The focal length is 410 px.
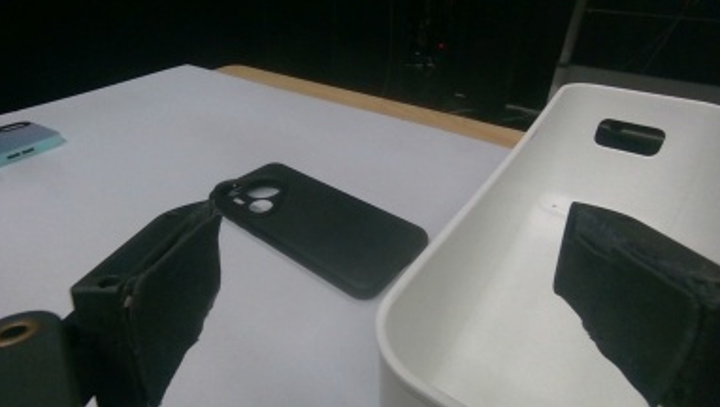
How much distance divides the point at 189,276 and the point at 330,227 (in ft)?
0.695

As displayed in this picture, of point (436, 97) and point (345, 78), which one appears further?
point (436, 97)

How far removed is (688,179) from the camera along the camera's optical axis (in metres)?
0.273

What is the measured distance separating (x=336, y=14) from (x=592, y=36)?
37.55 inches

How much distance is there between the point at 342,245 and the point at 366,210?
1.74 inches

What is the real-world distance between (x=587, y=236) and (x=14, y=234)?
0.363 metres

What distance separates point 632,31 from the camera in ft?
4.924

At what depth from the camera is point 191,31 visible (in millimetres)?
1357

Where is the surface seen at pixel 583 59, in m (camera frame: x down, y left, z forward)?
(-0.550, -0.850, 1.579)

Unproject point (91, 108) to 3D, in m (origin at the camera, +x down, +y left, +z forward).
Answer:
(-0.118, 0.333, 0.493)

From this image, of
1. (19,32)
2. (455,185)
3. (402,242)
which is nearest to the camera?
(402,242)

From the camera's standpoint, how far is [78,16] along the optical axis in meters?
1.047

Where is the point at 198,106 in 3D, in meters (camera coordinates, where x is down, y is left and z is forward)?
(-0.121, 0.201, 0.502)

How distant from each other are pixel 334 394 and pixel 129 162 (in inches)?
12.07

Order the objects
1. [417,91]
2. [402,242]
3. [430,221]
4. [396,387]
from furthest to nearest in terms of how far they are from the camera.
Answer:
[417,91]
[430,221]
[402,242]
[396,387]

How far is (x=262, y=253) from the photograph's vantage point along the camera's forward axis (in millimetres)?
279

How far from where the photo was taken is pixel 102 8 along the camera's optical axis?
1096mm

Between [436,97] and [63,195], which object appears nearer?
[63,195]

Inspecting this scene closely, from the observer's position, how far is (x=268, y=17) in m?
1.539

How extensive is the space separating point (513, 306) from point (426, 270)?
132mm

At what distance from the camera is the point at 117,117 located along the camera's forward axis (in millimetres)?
471

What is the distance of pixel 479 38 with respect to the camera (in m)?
1.767

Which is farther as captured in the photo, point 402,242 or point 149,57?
point 149,57
